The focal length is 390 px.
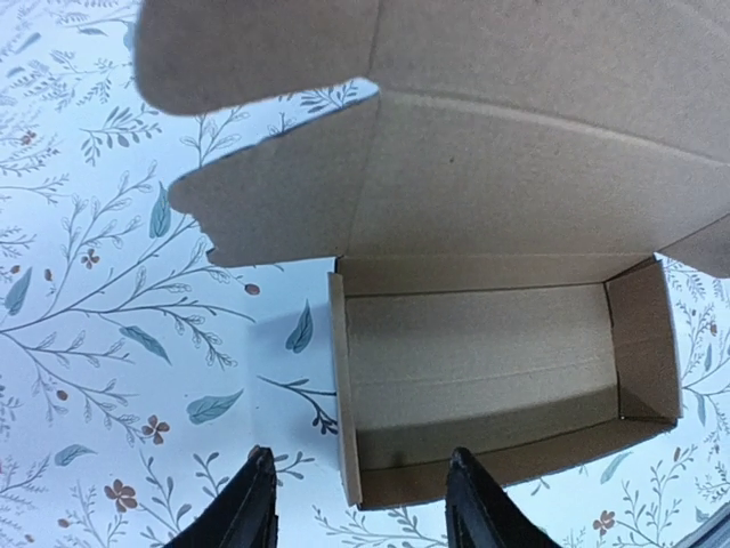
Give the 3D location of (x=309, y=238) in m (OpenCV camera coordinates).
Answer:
(-0.016, -0.010, 0.122)

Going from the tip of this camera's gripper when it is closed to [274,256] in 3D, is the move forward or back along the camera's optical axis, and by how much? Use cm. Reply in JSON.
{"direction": "forward", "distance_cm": 3.8}

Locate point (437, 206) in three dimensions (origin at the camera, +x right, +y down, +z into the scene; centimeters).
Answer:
(2.2, -1.8, 10.9)

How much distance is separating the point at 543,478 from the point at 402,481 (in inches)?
3.65

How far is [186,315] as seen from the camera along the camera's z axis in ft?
0.61

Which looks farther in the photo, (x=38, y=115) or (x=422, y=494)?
(x=38, y=115)

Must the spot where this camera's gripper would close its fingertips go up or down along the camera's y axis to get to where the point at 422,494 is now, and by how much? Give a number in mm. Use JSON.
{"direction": "down", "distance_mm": 38}

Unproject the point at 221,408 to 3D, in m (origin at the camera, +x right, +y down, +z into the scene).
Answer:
(-0.070, 0.070, 0.177)

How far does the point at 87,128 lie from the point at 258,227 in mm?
207

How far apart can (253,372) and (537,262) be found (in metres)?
0.15

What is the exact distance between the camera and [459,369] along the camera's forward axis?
0.20 metres

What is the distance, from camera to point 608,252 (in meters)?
0.16

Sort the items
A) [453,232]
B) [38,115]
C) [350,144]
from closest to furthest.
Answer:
[350,144], [453,232], [38,115]

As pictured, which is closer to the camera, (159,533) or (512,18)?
(512,18)

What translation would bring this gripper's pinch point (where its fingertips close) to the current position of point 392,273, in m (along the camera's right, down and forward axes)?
(0.013, -0.050, 0.075)

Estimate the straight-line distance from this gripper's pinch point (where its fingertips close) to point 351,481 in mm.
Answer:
41

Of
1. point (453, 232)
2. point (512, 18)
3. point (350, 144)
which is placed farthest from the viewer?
point (453, 232)

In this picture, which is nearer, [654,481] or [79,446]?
[79,446]

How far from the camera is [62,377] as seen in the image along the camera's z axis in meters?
0.17

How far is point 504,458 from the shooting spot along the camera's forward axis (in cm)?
17.3

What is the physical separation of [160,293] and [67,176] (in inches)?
4.42

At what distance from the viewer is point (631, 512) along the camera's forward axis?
0.593 feet

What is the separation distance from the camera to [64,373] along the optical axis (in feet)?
0.55

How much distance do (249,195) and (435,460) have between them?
0.16 m

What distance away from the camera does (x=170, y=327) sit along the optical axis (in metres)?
0.18

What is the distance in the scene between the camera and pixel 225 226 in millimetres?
102

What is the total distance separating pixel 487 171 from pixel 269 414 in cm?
15.1
